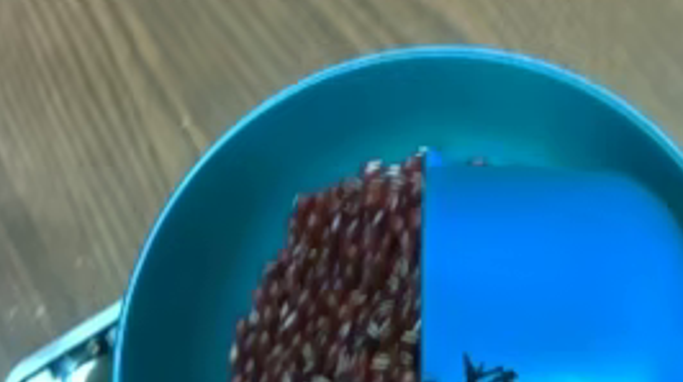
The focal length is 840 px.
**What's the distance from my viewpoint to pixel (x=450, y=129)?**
approximately 263 millimeters

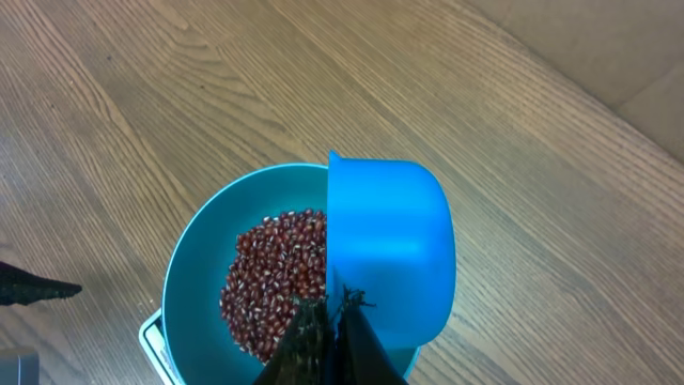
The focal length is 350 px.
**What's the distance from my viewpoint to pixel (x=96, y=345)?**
approximately 310 millimeters

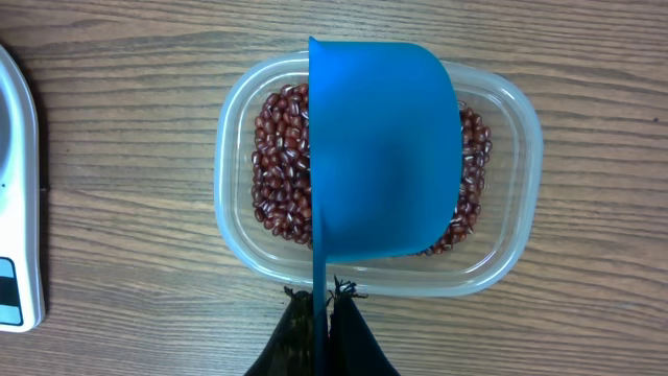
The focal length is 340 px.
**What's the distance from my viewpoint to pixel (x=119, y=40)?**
approximately 228 millimeters

